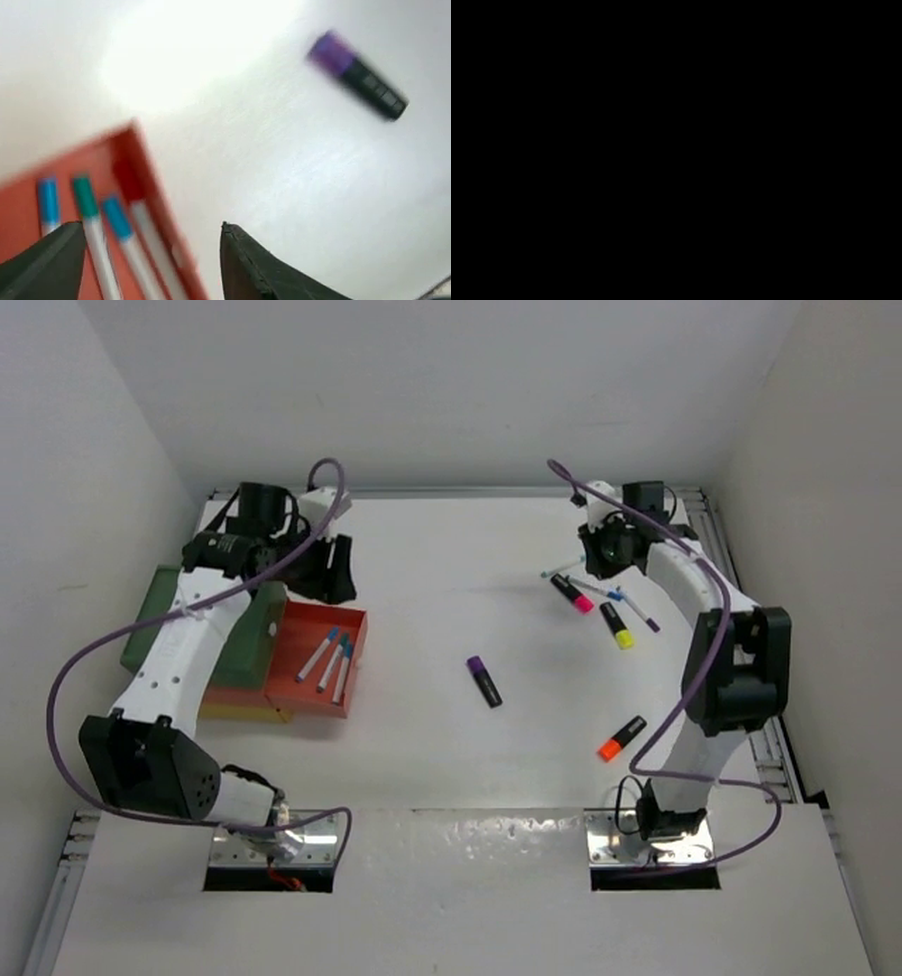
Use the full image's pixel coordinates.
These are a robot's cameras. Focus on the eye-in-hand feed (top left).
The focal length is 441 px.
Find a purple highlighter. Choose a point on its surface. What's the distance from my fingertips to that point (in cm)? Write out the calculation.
Where the fingertips would meet: pixel (148, 233), depth ≈ 14.9 cm
Purple highlighter: pixel (357, 77), depth ≈ 38.5 cm
Forward = object depth − fingertip depth = 38.5 − 14.9 = 23.6 cm
Right of the fingertips ≈ 17.3 cm
Down from the fingertips ≈ -10.7 cm
Total distance = √(forward² + right² + down²) = √(23.6² + 17.3² + (-10.7)²) = 31.2 cm
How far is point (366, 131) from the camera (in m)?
0.408
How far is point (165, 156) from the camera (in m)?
0.374
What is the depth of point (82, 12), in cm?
34.6
